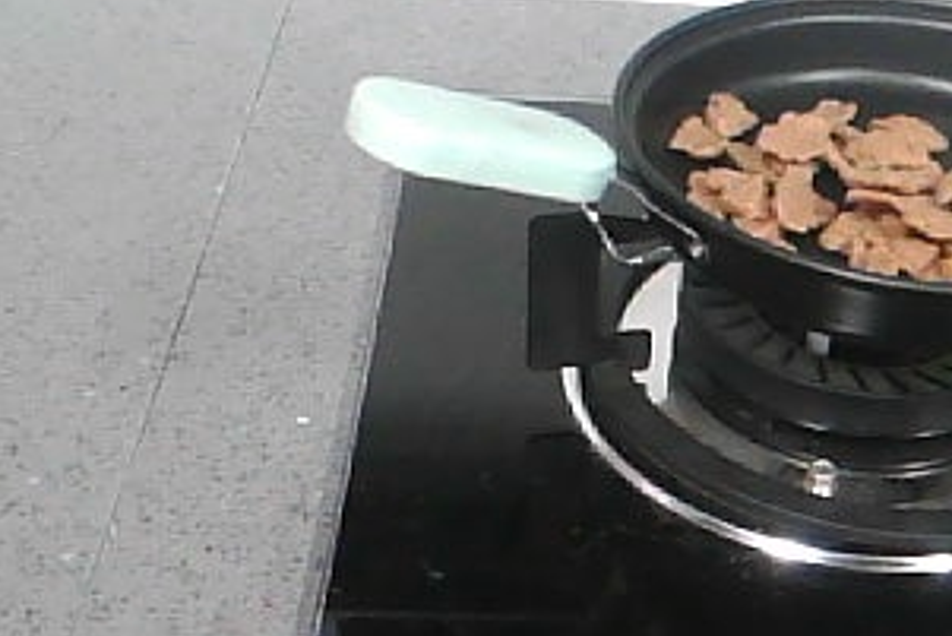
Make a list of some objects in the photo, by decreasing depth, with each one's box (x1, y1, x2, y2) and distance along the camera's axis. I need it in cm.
brown food piece: [870, 114, 949, 161], 45.4 cm
brown food piece: [702, 92, 759, 139], 45.1 cm
brown food piece: [667, 114, 731, 161], 44.3 cm
brown food piece: [756, 111, 835, 161], 43.8 cm
brown food piece: [841, 130, 933, 168], 43.8 cm
brown food piece: [825, 149, 939, 193], 42.7 cm
brown food piece: [686, 168, 772, 221], 41.8 cm
brown food piece: [772, 161, 838, 234], 41.8 cm

